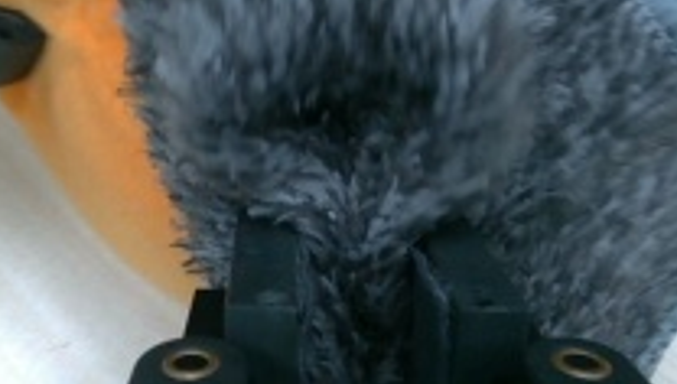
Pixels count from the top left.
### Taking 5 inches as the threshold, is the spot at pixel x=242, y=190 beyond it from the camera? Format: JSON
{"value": false}

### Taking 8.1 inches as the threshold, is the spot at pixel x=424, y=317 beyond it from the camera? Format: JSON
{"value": false}

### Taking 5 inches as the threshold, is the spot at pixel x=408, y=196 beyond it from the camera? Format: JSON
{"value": false}

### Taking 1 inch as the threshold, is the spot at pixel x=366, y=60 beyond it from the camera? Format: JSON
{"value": true}

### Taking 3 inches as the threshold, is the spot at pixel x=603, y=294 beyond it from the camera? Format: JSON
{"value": true}

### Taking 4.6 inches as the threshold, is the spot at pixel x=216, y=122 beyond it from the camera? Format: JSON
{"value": false}

